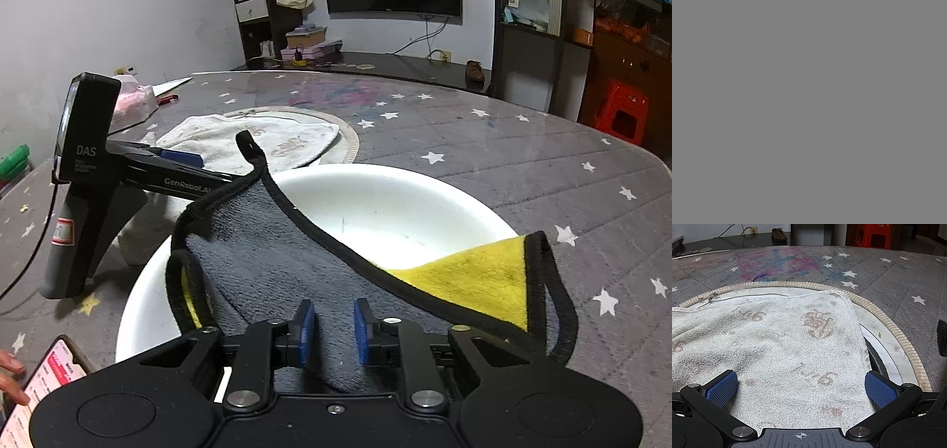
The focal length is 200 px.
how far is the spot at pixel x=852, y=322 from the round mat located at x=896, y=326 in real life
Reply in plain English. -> distance from the round mat located at x=896, y=326 to the spot at pixel x=852, y=322 is roughly 0.053 meters
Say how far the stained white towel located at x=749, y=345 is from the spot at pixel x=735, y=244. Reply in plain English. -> The distance of the stained white towel located at x=749, y=345 from the spot at pixel x=735, y=244 is about 1.843 meters.
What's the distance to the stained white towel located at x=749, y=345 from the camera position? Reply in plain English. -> Measured from the camera, the stained white towel located at x=749, y=345 is 0.189 meters away.
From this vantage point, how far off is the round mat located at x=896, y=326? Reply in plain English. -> The photo places the round mat located at x=896, y=326 at a depth of 0.220 meters.
